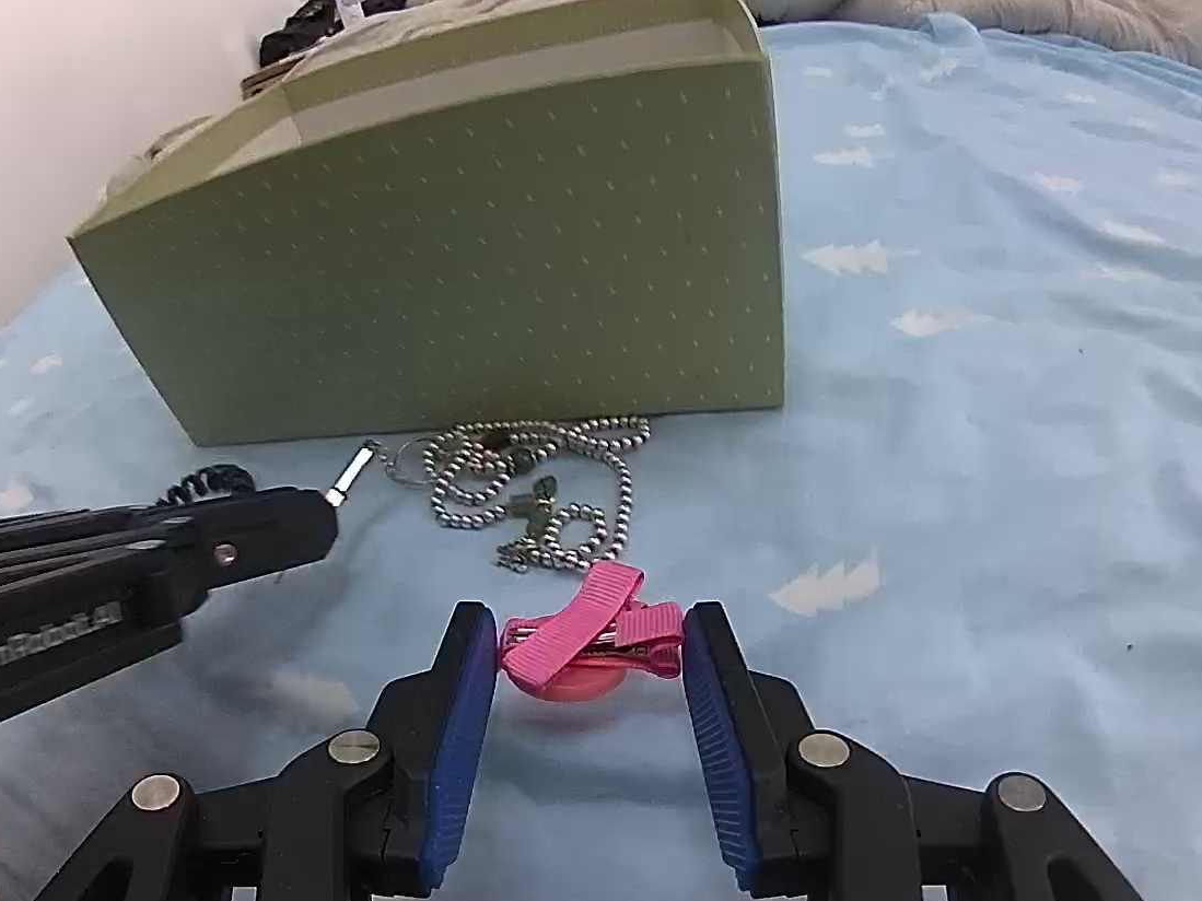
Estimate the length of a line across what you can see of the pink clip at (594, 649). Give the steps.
Physical size: about 2.1 cm
Edges: (579, 589), (605, 693)
Apparent size = sqrt((605 - 579)^2 + (693 - 589)^2) = 107 px
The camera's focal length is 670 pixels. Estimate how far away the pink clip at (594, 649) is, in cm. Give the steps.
Depth = focal length * physical size / apparent size = 670 * 2.1 / 107 = 13.1 cm
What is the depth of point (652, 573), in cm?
16.7
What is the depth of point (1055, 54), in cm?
43.1
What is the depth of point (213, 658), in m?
0.162
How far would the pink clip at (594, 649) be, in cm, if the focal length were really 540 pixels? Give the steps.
Depth = focal length * physical size / apparent size = 540 * 2.1 / 107 = 10.6 cm
